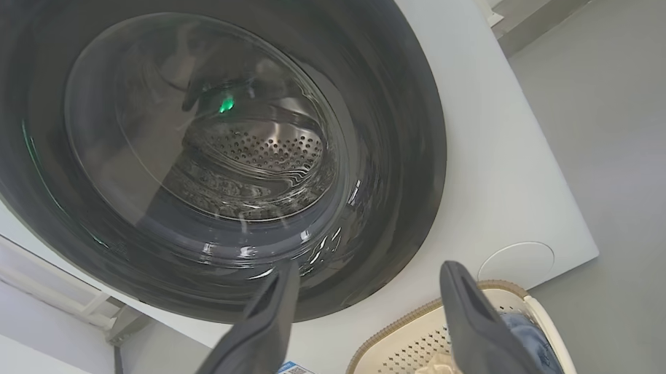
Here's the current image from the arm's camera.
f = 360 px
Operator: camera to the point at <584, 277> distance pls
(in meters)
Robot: ~0.50 metres
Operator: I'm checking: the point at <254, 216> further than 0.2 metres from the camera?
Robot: yes
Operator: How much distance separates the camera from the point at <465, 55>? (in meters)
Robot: ~0.35 metres
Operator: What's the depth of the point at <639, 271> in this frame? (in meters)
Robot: ~0.45 metres
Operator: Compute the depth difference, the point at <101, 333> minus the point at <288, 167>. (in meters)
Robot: ~1.34 metres
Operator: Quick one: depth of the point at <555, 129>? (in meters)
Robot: ~0.76 metres
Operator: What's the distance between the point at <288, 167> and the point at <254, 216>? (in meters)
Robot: ~0.09 metres
